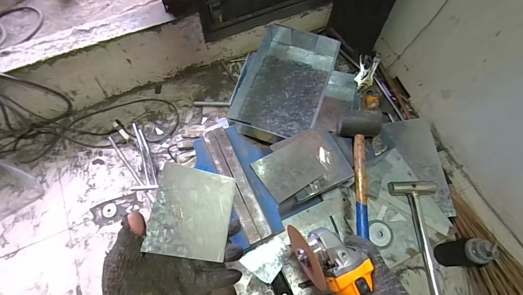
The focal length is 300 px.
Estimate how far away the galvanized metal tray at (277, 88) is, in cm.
92.0
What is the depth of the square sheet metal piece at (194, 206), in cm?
37.4
